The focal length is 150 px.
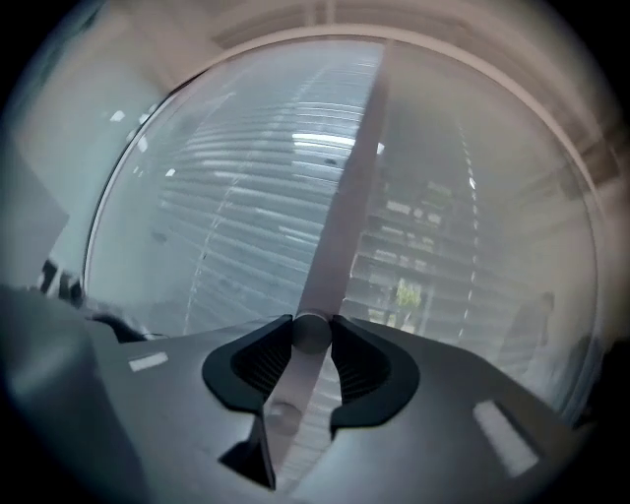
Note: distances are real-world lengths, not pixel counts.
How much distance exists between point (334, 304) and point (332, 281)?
0.018 metres

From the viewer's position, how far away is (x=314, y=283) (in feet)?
0.358

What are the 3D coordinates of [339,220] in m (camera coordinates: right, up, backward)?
(0.019, 0.023, -0.116)

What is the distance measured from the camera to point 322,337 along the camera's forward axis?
0.097 m

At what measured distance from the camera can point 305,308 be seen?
0.105 m

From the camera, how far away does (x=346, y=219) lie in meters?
0.115

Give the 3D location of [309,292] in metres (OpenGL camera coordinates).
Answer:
(-0.004, -0.033, -0.108)

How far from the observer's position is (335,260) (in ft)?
0.366

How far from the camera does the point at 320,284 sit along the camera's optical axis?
4.29 inches

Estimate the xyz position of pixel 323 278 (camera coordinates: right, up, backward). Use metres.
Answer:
(0.006, -0.022, -0.110)

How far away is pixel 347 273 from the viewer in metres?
0.109

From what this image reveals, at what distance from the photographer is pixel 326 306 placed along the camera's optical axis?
0.106m

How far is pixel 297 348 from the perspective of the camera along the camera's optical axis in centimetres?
9.7
